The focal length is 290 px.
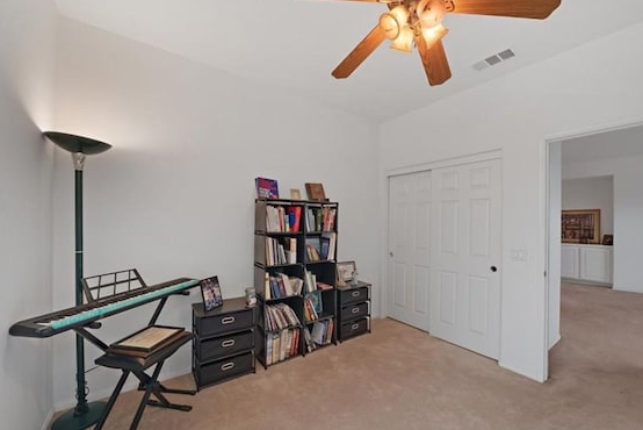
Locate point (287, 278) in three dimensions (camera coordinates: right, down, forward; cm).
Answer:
(-32, 63, 287)

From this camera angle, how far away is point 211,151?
2.80 meters

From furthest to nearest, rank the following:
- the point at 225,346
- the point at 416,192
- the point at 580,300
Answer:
the point at 580,300, the point at 416,192, the point at 225,346

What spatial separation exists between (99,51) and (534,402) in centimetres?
417

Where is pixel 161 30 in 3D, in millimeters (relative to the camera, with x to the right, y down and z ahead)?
(-1190, -1382, 2321)

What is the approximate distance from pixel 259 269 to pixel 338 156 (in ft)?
5.61

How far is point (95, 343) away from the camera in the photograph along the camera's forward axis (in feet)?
5.61

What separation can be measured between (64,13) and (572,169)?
8158 mm

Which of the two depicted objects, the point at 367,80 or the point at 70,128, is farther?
the point at 367,80

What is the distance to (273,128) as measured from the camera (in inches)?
125

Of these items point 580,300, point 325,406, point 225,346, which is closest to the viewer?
point 325,406

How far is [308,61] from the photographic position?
264cm

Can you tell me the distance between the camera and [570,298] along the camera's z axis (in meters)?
4.89

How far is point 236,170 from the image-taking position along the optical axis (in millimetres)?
2923

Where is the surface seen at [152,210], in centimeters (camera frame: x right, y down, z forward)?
(-138, -3, 249)

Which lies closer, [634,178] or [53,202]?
[53,202]

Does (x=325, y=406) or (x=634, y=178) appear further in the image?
(x=634, y=178)

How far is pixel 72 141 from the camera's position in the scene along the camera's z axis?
1.85 metres

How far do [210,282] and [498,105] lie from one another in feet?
10.3

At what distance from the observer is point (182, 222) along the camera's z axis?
8.63ft

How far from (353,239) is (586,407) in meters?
2.60

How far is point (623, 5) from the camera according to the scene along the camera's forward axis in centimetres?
179

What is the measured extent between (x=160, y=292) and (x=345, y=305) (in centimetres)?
189
